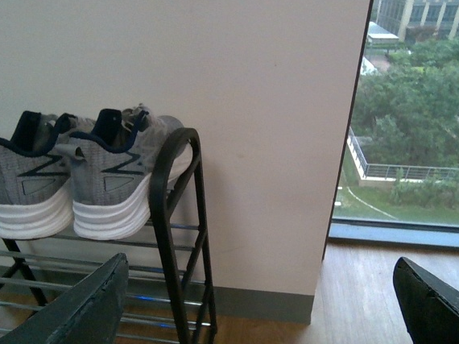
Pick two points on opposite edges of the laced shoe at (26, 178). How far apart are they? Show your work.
Real size: about 14.7 cm
Edge pixels: (12, 239), (41, 115)
Size in pixels = sqrt((41 - 12)^2 + (239 - 115)^2) = 127 px
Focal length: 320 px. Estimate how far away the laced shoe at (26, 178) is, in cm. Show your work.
Depth = focal length * real size / size in pixels = 320 * 14.7 / 127 = 37.0 cm
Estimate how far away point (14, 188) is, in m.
0.34
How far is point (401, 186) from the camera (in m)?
1.06
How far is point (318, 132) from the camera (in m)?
0.54
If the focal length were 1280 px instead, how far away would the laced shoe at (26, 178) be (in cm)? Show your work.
Depth = focal length * real size / size in pixels = 1280 * 14.7 / 127 = 148.2 cm
